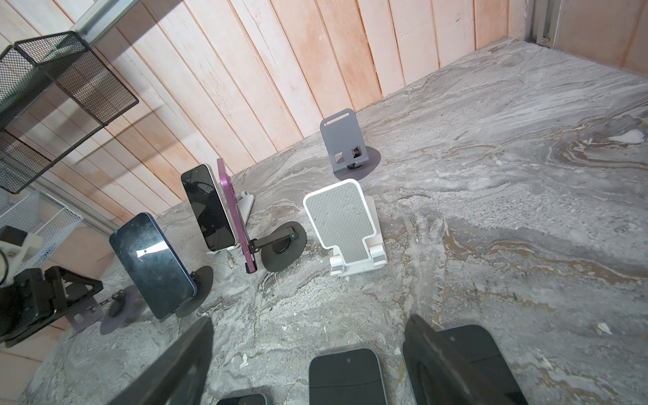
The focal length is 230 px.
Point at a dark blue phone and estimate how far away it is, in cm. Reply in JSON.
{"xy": [150, 262], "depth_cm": 34.5}
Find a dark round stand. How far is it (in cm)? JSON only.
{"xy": [280, 250], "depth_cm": 35.4}
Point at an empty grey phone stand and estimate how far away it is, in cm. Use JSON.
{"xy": [87, 316], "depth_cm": 36.2}
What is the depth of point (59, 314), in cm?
31.9
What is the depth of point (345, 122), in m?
0.344
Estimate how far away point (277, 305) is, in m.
0.299
